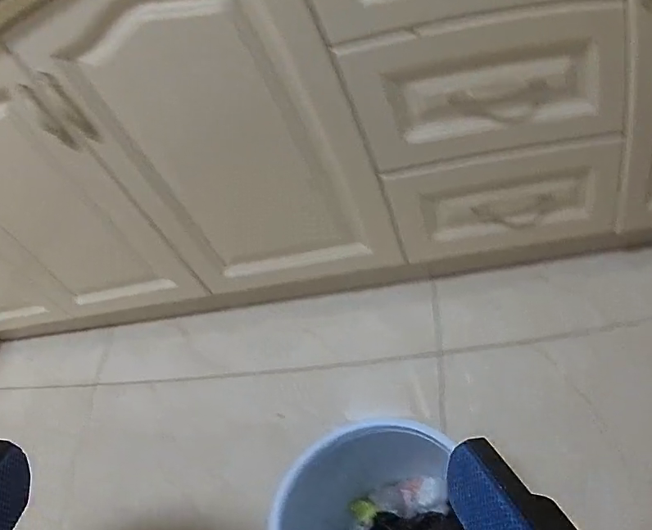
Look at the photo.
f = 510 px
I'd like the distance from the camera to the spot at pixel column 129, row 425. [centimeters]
98.7
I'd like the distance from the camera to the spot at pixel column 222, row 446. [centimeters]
90.5
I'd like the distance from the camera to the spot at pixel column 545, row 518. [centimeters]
7.7
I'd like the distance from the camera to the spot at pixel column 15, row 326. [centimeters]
119.2
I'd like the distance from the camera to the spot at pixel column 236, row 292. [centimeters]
104.3
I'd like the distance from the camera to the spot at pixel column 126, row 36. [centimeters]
56.8
